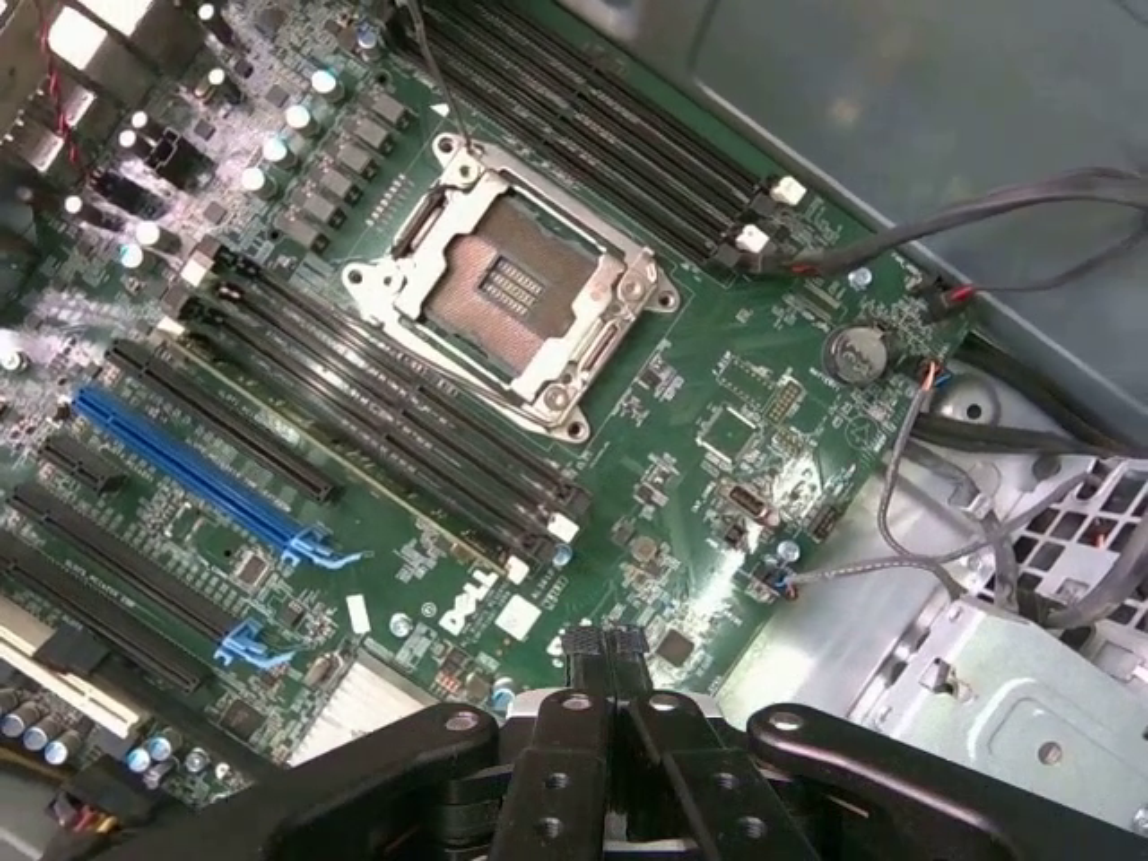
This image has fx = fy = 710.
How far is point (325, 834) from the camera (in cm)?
8.1
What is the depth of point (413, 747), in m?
0.094
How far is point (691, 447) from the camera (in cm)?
25.4
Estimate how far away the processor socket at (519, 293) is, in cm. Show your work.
Physical span ≈ 8.4 cm
Opposite edges: (410, 217), (610, 356)
Apparent span = sqrt((610 - 410)^2 + (356 - 217)^2) = 244 px
Depth = focal length * physical span / apparent span = 710 * 8.4 / 244 = 24.4 cm
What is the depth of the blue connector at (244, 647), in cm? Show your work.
Physical span ≈ 1.9 cm
Opposite edges: (228, 634), (270, 668)
Apparent span = sqrt((270 - 228)^2 + (668 - 634)^2) = 54 px
Depth = focal length * physical span / apparent span = 710 * 1.9 / 54 = 25.0 cm
